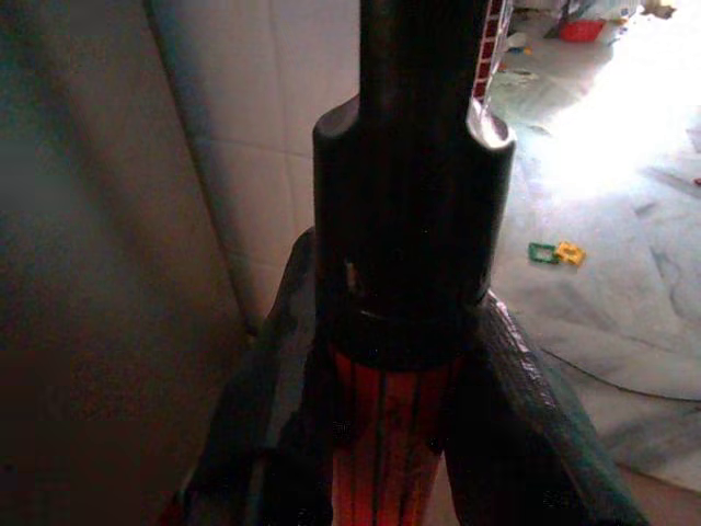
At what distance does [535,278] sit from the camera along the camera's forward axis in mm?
1106

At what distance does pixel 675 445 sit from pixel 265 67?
3.046 ft

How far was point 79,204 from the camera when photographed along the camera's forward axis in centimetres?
40.3

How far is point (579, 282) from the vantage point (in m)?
1.095

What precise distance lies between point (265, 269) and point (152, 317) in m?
0.273

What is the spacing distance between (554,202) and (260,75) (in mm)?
1078

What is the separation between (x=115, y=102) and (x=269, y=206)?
0.285 m

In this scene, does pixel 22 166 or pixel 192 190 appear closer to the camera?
pixel 22 166

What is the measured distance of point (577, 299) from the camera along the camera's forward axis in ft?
3.463

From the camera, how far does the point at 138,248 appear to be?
0.486 meters

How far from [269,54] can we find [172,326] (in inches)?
13.94

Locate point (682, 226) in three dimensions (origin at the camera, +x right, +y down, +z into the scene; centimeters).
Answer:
(91.8, -10.2, 124.5)

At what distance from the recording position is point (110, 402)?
1.643 feet

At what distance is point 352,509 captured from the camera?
0.091 m

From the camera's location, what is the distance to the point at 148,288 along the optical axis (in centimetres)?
51.7

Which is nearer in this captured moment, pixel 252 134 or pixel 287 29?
pixel 287 29

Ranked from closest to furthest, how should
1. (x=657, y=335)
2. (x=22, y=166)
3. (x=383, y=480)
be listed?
(x=383, y=480) → (x=22, y=166) → (x=657, y=335)

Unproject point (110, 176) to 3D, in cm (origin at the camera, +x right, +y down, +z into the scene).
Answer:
(-23.4, -8.2, 42.8)

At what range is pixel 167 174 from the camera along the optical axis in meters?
0.498

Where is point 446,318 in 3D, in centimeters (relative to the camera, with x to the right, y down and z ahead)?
(1.3, 0.8, 6.1)

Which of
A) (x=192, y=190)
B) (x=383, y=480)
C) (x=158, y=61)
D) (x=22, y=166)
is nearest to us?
(x=383, y=480)

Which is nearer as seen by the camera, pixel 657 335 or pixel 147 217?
pixel 147 217

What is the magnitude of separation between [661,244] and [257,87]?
1154mm
